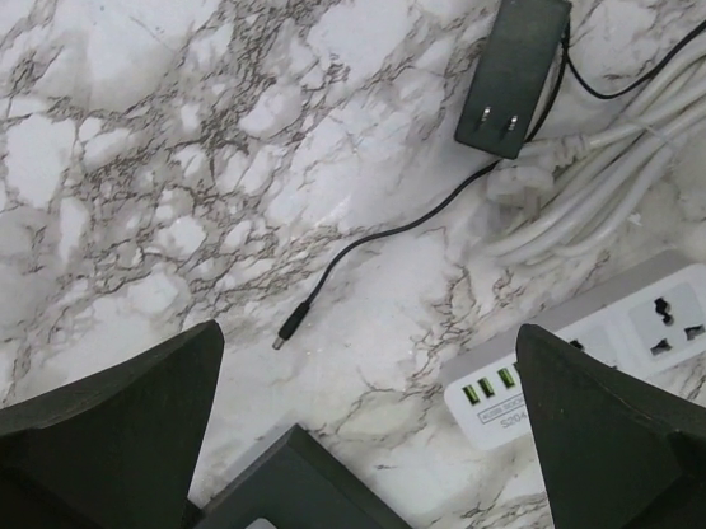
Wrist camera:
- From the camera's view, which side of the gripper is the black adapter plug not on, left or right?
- Left.
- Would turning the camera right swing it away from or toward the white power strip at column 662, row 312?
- Toward.
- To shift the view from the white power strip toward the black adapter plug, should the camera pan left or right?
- Left.
